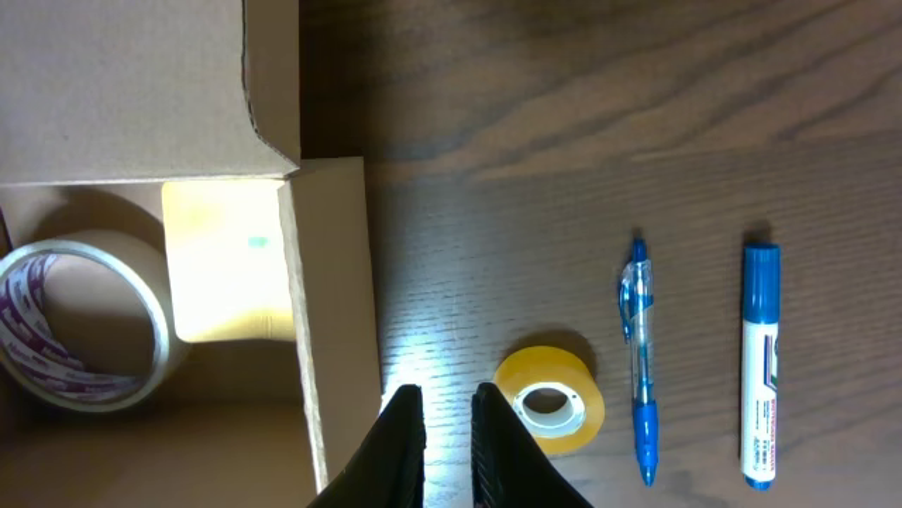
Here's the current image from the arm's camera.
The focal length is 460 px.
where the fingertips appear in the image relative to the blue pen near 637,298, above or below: Below
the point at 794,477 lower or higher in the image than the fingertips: Lower
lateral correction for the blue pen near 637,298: Right
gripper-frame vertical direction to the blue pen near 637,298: Down
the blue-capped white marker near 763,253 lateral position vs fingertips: Right by 14.9 cm
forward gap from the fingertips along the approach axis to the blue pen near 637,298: 12.6 cm
